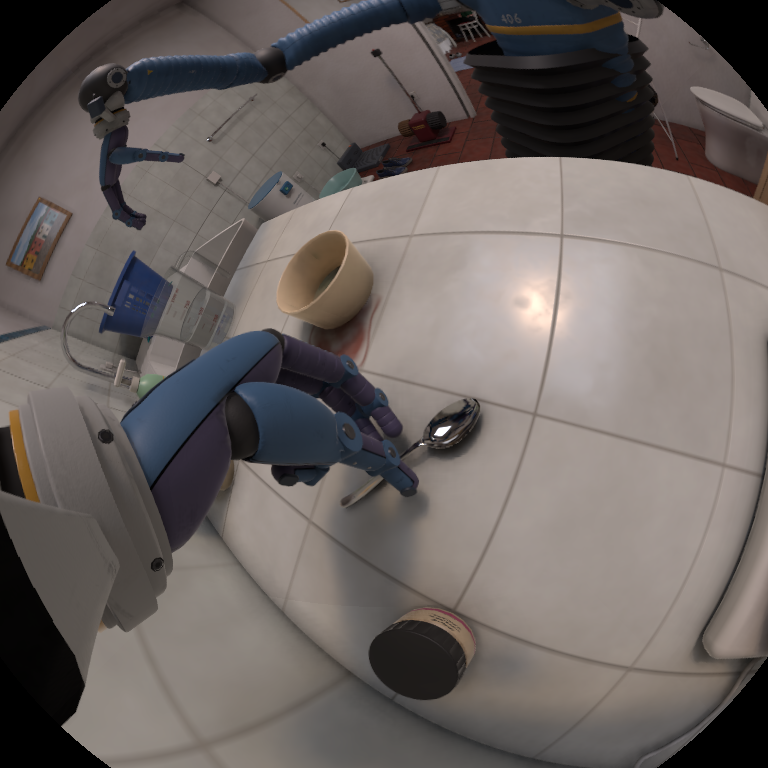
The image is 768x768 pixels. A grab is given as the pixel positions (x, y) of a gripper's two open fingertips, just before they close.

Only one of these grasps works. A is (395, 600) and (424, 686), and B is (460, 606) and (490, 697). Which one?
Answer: A

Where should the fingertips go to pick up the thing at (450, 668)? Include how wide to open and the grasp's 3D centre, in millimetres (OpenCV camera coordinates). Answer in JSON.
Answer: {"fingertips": [[384, 613], [478, 674]], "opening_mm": 86, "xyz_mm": [33, 184, 138]}

